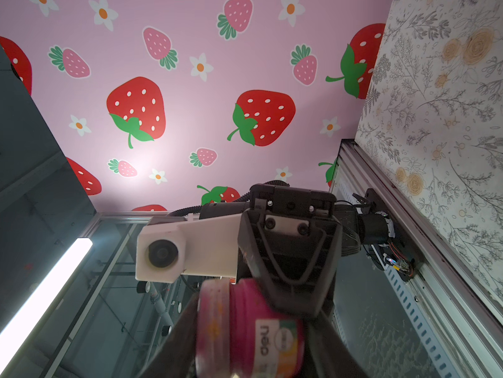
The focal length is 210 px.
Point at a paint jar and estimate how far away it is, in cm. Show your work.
Location: (249, 339)
Edges: (197, 328), (303, 328)
Apparent size = 303 - 197 = 106 px
Real size: about 3.7 cm
Distance = focal length * real size / apparent size = 210 * 3.7 / 106 = 7.3 cm
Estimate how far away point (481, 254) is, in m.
0.275
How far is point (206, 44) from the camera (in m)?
0.535
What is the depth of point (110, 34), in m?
0.522
